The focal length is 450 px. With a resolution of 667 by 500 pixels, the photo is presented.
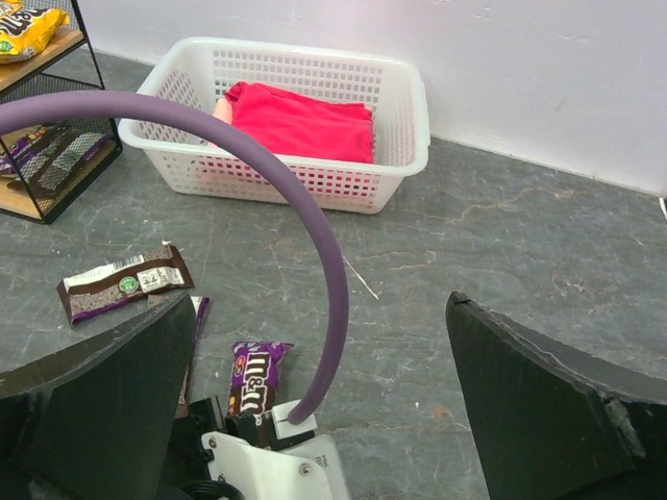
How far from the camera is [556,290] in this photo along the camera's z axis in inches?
20.67

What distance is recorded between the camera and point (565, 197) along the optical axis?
2.095 feet

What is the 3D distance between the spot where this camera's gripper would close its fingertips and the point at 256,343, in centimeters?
29.4

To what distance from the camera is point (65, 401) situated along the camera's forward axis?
7.4cm

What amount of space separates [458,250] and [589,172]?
11.90 inches

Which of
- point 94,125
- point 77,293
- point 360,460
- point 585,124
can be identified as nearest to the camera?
point 360,460

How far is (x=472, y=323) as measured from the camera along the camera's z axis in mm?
124

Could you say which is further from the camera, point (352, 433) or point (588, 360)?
point (352, 433)

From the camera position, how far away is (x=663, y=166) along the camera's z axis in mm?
655

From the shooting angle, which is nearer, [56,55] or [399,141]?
[56,55]

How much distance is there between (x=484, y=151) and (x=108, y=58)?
0.668m

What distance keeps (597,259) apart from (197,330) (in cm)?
48.3

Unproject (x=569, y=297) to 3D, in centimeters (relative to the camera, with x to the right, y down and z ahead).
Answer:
(27.1, 5.5, 52.0)

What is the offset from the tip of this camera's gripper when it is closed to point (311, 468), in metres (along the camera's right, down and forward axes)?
(-0.006, 0.088, 0.066)

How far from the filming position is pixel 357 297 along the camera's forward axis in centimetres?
49.4

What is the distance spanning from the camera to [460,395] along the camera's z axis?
43.0 centimetres

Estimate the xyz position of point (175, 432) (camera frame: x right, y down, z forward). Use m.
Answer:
(-0.089, 0.103, 0.250)

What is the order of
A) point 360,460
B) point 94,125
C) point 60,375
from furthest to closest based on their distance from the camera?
point 94,125, point 360,460, point 60,375

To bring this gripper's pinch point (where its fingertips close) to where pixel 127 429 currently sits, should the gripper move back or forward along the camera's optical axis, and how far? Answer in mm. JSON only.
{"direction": "back", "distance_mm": 51}

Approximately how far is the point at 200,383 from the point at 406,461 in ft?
0.647

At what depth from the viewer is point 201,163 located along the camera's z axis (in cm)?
50.4

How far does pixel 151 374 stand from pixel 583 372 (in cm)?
9.5

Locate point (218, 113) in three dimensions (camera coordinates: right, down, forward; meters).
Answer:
(-0.167, -0.198, 0.647)

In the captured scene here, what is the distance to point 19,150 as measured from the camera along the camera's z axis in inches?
21.43

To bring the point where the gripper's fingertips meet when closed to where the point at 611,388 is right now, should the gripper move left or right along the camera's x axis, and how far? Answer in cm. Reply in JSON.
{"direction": "right", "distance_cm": 4.8}

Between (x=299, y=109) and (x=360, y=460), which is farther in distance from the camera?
(x=299, y=109)

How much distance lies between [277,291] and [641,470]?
17.46 inches
